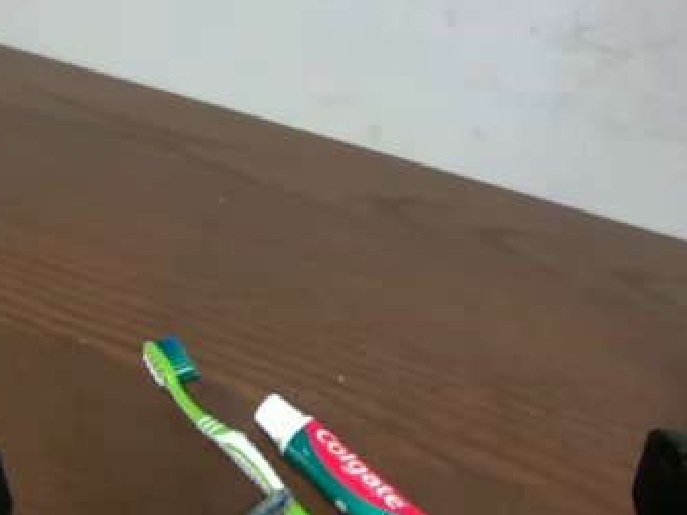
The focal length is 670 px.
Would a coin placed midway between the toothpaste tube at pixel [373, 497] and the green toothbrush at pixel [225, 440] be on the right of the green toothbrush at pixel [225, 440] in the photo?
Yes

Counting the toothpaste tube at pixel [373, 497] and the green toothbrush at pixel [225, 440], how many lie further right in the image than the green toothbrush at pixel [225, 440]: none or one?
One

